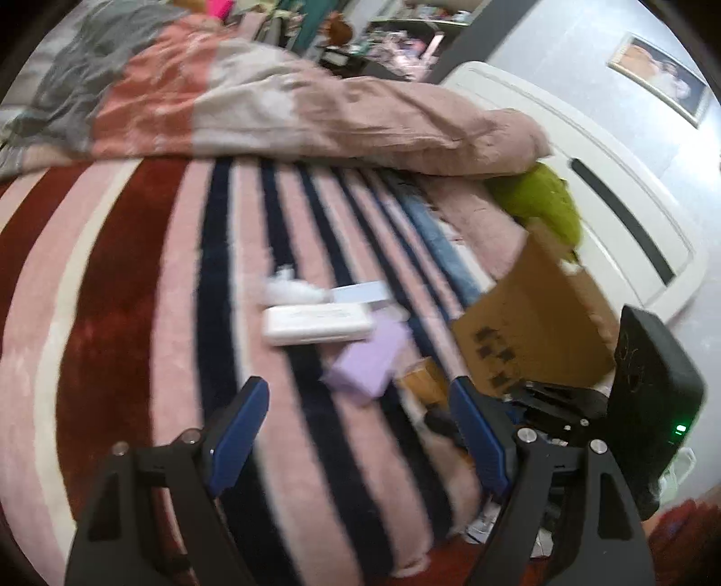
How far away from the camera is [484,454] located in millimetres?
75

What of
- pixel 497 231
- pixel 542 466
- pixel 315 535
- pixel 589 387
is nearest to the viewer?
pixel 542 466

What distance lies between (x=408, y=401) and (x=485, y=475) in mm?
172

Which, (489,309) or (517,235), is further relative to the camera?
(517,235)

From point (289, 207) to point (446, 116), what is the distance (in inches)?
14.91

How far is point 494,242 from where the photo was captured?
523mm

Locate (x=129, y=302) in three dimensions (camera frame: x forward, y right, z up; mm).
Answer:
(155, -173, 2)

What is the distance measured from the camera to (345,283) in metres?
0.295

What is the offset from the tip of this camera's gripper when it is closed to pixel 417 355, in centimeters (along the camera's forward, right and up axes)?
(15.0, 6.0, -1.8)

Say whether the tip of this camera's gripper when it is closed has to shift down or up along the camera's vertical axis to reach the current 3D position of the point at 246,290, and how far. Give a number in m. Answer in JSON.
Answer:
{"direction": "up", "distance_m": 0.048}

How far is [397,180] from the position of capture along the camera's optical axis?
60.8 centimetres

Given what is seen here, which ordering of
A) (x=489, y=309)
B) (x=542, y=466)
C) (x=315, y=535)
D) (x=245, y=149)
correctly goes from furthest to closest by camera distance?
(x=245, y=149) > (x=489, y=309) > (x=315, y=535) > (x=542, y=466)

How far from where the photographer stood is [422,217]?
53.4 cm

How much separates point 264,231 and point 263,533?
0.908 feet

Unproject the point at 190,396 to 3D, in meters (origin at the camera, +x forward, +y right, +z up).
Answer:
(0.148, -0.109, -0.059)

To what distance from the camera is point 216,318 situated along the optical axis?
192mm

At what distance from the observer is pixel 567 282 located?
0.186 m

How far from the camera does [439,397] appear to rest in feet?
0.613

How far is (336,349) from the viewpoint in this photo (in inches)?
9.26

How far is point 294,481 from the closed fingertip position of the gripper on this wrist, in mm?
90

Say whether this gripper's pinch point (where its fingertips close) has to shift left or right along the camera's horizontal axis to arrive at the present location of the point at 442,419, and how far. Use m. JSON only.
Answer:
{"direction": "right", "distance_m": 0.053}

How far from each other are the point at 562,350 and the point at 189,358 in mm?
301

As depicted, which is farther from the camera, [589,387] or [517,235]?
[517,235]

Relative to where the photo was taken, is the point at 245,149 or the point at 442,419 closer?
the point at 442,419

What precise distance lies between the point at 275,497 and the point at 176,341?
4.89 inches

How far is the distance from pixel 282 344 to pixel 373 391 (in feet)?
0.252

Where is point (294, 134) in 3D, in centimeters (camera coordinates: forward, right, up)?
(35.6, -9.8, 26.1)
